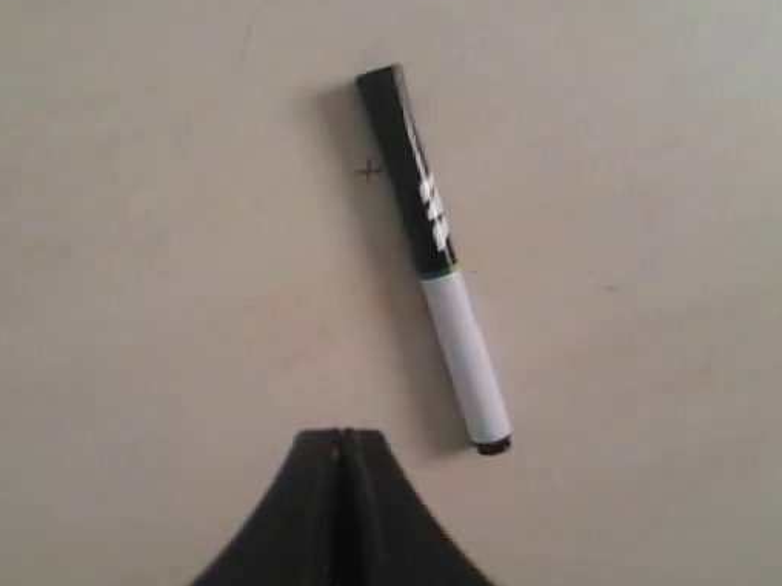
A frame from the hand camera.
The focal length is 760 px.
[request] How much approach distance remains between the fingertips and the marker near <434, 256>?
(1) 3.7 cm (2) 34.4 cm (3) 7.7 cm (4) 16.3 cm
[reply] 4
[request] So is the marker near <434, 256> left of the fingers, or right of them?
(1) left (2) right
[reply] 2
